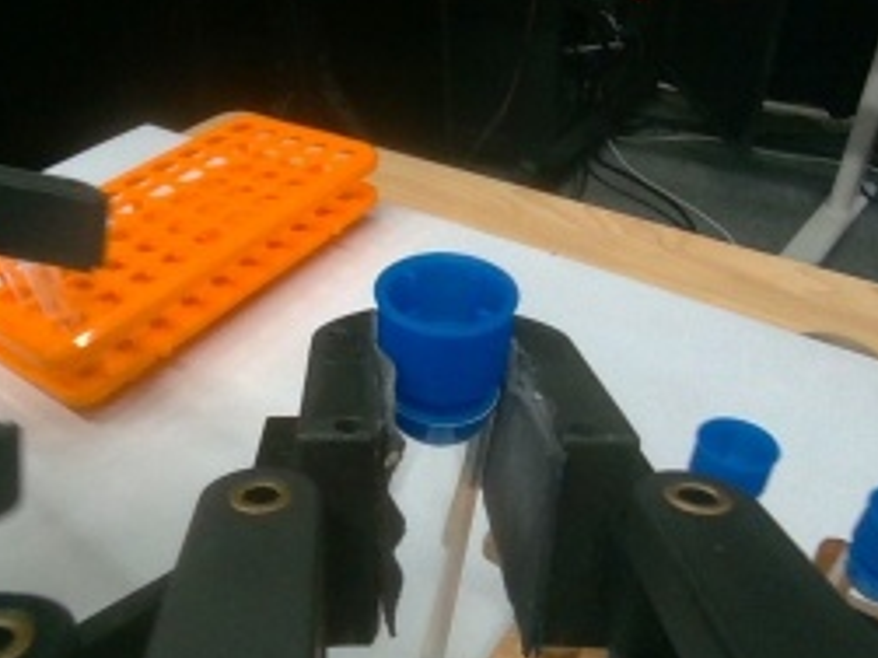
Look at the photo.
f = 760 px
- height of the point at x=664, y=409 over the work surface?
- Approximately 0.0 in.
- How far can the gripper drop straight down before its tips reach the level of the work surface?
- Approximately 6.8 in.
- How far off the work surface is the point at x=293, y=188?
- Approximately 1.7 in.
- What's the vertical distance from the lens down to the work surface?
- Approximately 9.8 in.
